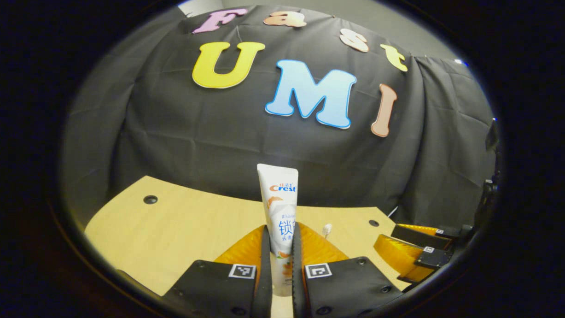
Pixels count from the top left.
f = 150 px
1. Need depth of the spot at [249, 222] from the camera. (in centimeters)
Roughly 45.6cm from the viewpoint.
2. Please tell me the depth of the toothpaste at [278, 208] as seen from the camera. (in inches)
I'd estimate 4.3in.
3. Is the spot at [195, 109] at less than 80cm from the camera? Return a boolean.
True
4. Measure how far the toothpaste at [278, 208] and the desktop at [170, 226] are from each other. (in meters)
They're about 0.431m apart.
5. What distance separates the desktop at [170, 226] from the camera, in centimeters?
I'd say 30.3cm.
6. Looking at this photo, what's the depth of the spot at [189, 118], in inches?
I'd say 23.7in.
